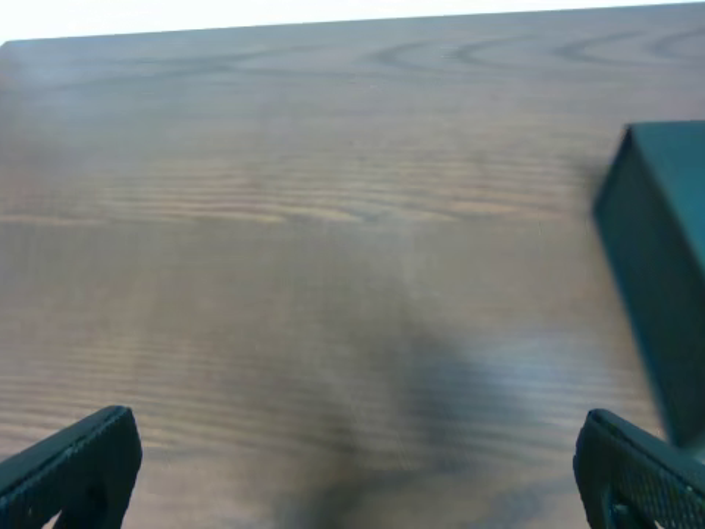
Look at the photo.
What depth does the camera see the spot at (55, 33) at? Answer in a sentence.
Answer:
I'd say 64.8 cm.
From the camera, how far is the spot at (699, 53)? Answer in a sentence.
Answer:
Its depth is about 48.2 cm.
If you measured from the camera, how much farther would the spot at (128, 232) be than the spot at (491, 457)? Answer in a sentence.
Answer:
Depth difference is 13.3 cm.
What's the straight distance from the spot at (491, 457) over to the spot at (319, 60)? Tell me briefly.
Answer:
Roughly 45.1 cm in a straight line.
